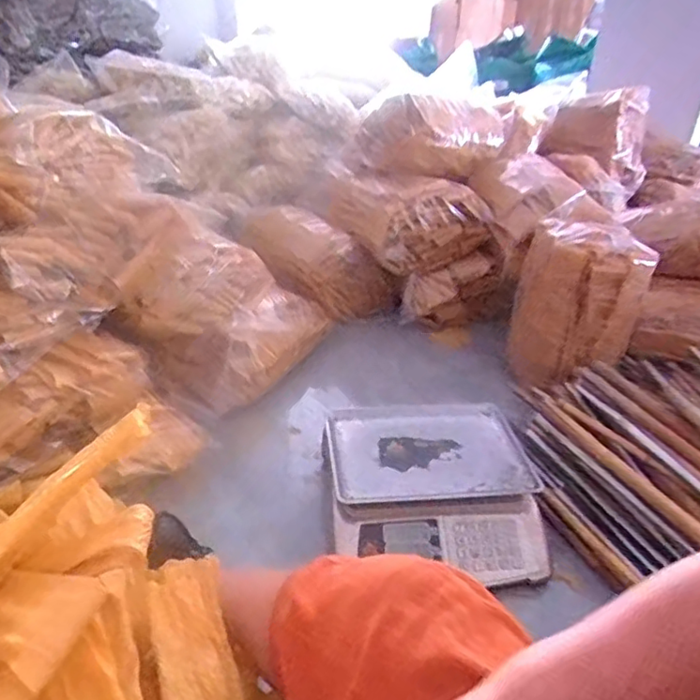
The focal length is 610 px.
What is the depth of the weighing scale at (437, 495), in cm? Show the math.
Endpoints: (331, 487), (541, 487)
Physical size ~ 36.5 cm
Size in pixels = 541 - 331 = 210 px
Distance = focal length * physical size / size in pixels = 610 * 36.5 / 210 = 106.0 cm
